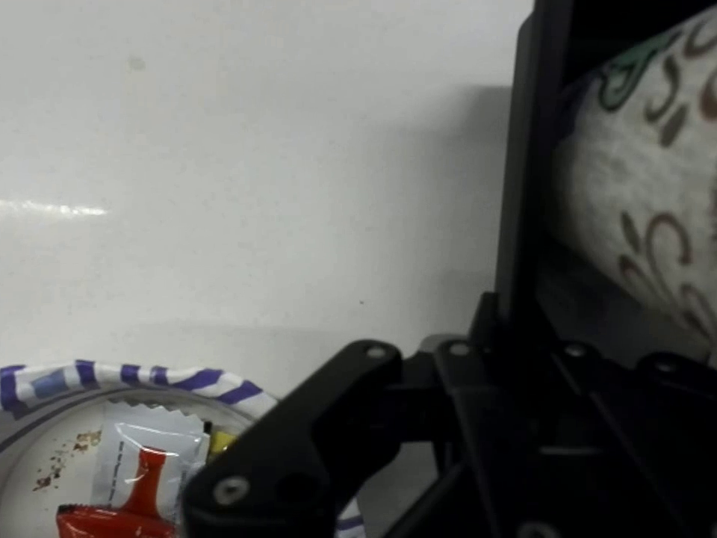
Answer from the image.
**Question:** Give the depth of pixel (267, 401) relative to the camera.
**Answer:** 6.5 inches.

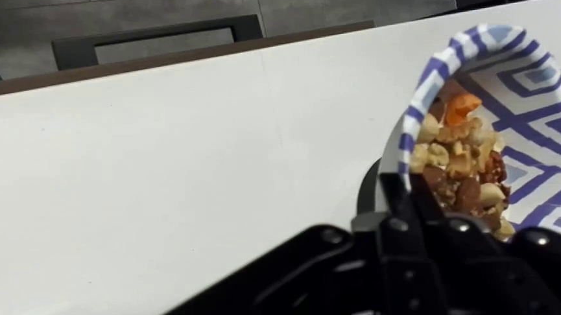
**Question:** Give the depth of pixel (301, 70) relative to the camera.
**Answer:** 17.7 inches.

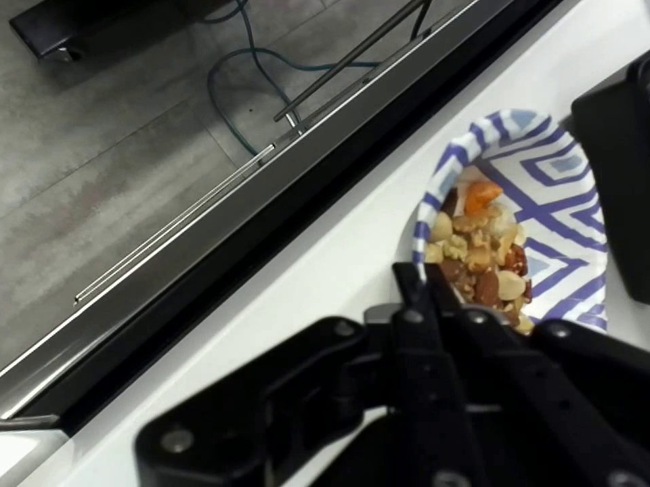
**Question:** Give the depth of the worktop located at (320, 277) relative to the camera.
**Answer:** 9.2 inches.

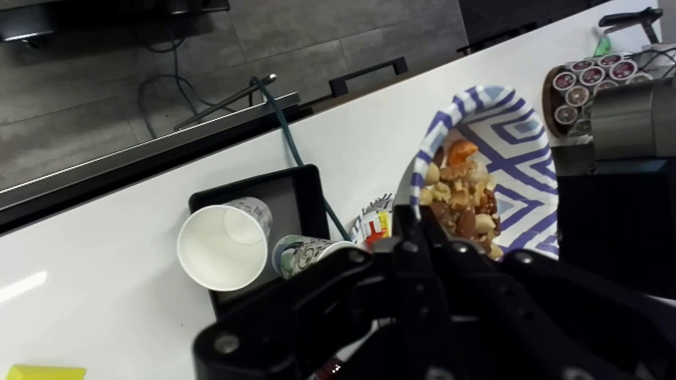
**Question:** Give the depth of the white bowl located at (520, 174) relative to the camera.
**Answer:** 8.3 inches.

